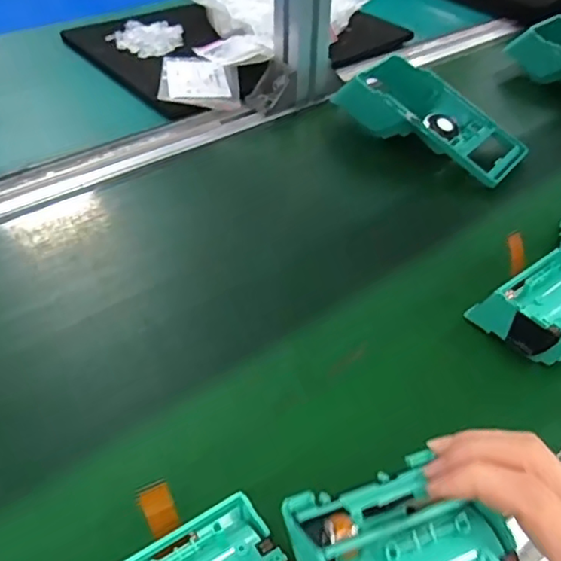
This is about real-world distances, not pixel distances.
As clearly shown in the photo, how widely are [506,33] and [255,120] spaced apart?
0.43 meters

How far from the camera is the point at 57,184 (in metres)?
0.53

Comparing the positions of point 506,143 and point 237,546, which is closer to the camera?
point 237,546

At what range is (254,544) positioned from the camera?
0.861 ft

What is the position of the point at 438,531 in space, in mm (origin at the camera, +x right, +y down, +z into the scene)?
(58, 92, 214)

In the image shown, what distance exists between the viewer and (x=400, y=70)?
60.9 centimetres

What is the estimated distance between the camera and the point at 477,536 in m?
0.21

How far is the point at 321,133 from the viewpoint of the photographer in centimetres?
65.1

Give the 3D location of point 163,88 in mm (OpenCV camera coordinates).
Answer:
(-117, -195, 622)

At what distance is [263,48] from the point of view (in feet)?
2.00

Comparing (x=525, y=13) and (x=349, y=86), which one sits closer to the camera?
(x=349, y=86)

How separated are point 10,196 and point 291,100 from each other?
0.28m

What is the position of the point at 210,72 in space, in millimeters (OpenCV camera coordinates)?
(-73, -220, 646)

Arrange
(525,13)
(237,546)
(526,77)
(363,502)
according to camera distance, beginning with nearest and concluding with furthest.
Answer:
1. (363,502)
2. (237,546)
3. (526,77)
4. (525,13)

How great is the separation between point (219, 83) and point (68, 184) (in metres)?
0.20

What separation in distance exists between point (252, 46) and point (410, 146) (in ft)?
0.62

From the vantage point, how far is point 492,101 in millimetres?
706

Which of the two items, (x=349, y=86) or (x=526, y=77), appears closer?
(x=349, y=86)

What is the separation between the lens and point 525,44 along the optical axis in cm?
70.2

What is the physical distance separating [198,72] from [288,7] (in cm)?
12.0

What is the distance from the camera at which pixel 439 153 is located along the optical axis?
0.56 m

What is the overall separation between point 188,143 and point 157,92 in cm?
8.0

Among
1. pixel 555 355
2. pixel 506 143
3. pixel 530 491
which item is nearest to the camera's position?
pixel 530 491
